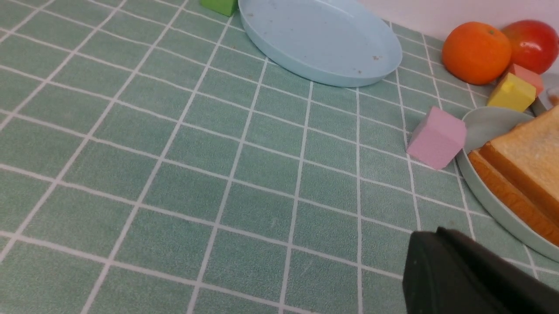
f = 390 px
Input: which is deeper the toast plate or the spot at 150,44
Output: The toast plate
